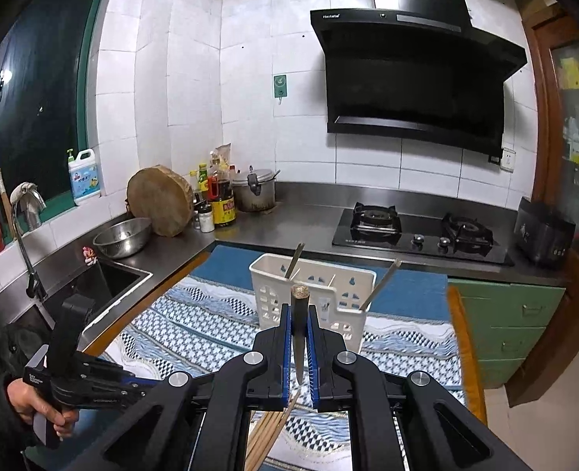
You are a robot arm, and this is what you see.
Q1. Distance from camera: which is greater, the spot at column 278, row 107 or the spot at column 116, row 254?
A1. the spot at column 278, row 107

Q2. Which object has the greater depth, the spot at column 238, row 244 or the spot at column 469, row 375?
A2. the spot at column 238, row 244

Q3. Between the spot at column 380, row 84 and the spot at column 473, row 380, which is at greater depth?
A3. the spot at column 380, row 84

Q4. Say the depth of the spot at column 260, row 198. No need to be exact. Write numbers in words.
A4. forty-five inches

Q5. How far does the spot at column 116, row 254 sit from the spot at column 473, row 380? No need to be exact. Write numbers in words.
A5. forty-four inches

